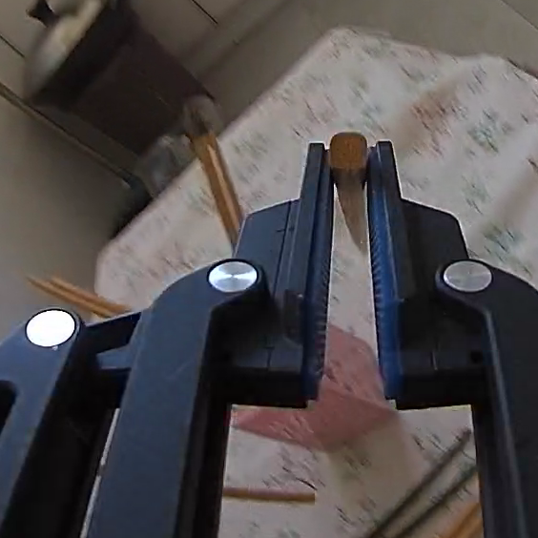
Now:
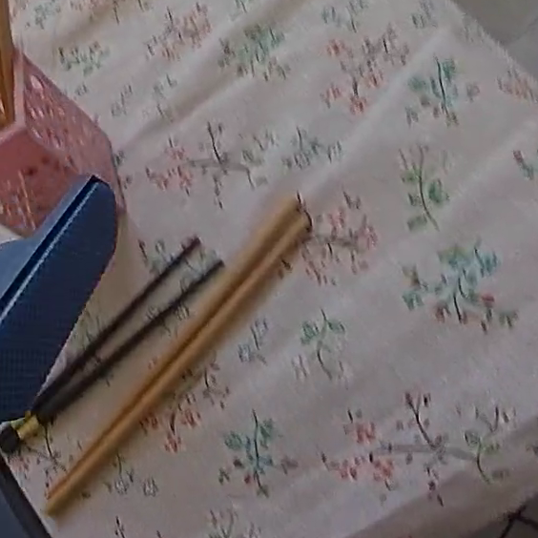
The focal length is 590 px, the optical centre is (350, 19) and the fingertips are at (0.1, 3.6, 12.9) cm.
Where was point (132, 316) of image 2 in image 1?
[414, 501]
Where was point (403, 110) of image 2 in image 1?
out of view
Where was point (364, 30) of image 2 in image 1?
out of view
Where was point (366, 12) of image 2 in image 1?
out of view
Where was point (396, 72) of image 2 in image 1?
out of view
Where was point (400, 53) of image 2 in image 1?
out of view
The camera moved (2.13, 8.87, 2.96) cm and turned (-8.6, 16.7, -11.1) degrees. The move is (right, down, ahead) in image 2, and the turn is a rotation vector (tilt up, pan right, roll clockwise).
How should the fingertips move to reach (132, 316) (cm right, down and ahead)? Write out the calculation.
Same point in image 1: (414, 501)
Lens distortion: too large to triangulate
Depth ≈ 28.6 cm
Right of the camera ≈ -12.4 cm
Down from the camera ≈ 16.8 cm
Offset = (right, down, depth) - fingertips = (-12.4, 16.8, 28.6) - (0.1, 3.6, 12.9) = (-12.5, 13.2, 15.7) cm
Is that point where the fingertips would close? no
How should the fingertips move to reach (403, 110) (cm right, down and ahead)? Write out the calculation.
Same point in image 1: out of view, so can't triangulate
Depth ≈ 32.6 cm
Right of the camera = (x - centre x) × depth / focal length = (403 - 350) × 32.6 / 590 = 2.9 cm
Down from the camera = (y - centre y) × depth / focal length = (110 - 19) × 32.6 / 590 = 5.0 cm
Offset = (right, down, depth) - fingertips = (2.9, 5.0, 32.6) - (0.1, 3.6, 12.9) = (2.8, 1.4, 19.7) cm
Is that point where the fingertips would close? no
